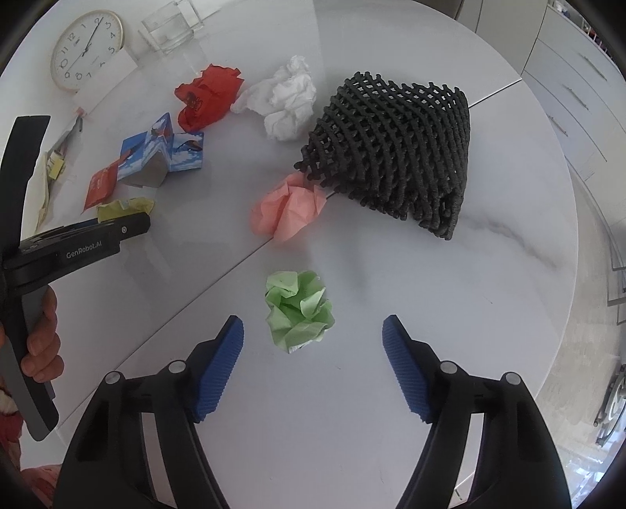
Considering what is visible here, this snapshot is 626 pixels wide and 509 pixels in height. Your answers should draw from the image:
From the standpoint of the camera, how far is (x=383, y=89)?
0.14 metres

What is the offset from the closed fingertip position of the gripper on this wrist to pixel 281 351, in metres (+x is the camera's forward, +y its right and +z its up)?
(0.010, -0.020, -0.020)

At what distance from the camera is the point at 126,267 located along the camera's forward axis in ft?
0.58

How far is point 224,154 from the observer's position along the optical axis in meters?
0.18

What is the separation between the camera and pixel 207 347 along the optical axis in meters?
0.08

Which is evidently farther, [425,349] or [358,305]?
[358,305]

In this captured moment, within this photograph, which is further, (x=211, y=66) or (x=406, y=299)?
(x=211, y=66)

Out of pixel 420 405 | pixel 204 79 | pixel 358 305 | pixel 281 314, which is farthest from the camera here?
pixel 204 79

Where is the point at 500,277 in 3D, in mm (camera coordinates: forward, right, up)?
(127, 128, -13)

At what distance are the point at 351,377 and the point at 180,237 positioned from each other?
0.16m

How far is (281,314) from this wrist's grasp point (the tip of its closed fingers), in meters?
0.02

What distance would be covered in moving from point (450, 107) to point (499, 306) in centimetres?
14.4

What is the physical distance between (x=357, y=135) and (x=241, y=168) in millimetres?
95

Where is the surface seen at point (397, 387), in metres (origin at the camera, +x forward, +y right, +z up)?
(0.123, 0.051, -0.077)

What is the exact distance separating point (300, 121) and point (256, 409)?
0.20 metres

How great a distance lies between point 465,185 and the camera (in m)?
0.13

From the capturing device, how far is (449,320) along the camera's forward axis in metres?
0.13

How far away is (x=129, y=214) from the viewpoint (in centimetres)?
16.7

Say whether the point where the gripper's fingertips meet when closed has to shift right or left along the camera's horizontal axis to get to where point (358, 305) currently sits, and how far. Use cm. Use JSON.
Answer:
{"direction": "right", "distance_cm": 2.6}

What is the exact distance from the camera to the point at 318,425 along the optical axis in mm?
124

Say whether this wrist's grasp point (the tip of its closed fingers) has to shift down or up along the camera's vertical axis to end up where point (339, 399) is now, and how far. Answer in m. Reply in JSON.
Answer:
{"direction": "down", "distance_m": 0.048}

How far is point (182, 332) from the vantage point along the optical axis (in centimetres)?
15.2

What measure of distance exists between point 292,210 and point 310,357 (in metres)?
0.09

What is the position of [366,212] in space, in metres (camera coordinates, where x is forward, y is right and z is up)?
(0.152, 0.036, 0.030)

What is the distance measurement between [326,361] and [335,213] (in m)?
0.09

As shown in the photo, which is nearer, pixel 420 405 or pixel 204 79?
pixel 420 405

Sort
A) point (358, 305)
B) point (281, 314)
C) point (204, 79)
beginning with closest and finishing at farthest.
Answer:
1. point (281, 314)
2. point (358, 305)
3. point (204, 79)
